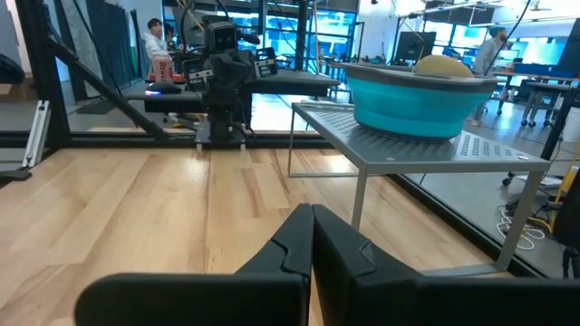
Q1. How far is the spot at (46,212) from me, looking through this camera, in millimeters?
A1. 430

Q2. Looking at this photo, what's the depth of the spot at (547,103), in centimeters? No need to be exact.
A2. 430

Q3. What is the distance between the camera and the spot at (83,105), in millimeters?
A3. 3461

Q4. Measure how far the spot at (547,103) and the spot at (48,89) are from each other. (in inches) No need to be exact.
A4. 227

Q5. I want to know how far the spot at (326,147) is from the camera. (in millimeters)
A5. 822

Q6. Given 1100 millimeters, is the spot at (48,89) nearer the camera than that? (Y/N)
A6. Y

